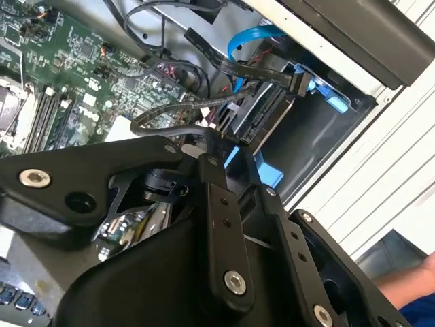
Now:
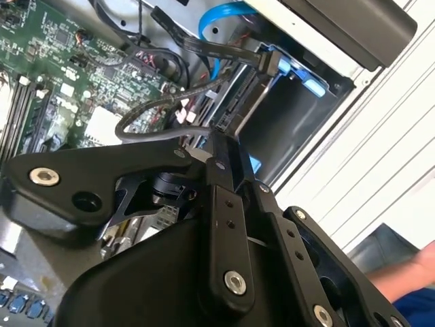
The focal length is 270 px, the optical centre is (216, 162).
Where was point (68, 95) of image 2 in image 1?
[90, 104]
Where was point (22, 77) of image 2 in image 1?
[48, 88]
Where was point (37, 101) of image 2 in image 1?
[61, 111]
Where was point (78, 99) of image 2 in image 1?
[99, 109]
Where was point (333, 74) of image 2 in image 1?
[356, 92]
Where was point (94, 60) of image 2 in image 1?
[116, 72]
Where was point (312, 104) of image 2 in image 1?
[332, 118]
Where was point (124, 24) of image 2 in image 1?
[145, 37]
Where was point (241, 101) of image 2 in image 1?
[266, 116]
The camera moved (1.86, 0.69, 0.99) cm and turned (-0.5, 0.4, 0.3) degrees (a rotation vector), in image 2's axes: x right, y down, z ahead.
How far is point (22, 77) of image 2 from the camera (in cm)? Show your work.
Same point in image 1: (48, 88)
Lens distortion: small
With the camera's turn undone = (48, 88) rotated by (0.5, -0.4, -0.3) degrees = (45, 86)
Shift in x = 45 − 22 = 23 px
Pixels from centre = 45 − 216 = -171 px
Depth = (focal length × move right − pixels from centre × move ahead) / shift = (270 × 1.86 − (-171) × 0.99) / 23 = (502.2 − (-169.29)) / 23 = 671.49 / 23 = 29.2 cm
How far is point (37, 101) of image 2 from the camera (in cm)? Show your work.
Same point in image 1: (61, 111)
Lens distortion: small
With the camera's turn undone = (61, 111) rotated by (0.5, -0.4, -0.3) degrees = (58, 109)
Shift in x = 58 − 37 = 21 px
Pixels from centre = 58 − 216 = -158 px
Depth = (focal length × move right − pixels from centre × move ahead) / shift = (270 × 1.86 − (-158) × 0.99) / 21 = (502.2 − (-156.42)) / 21 = 658.62 / 21 = 31.4 cm
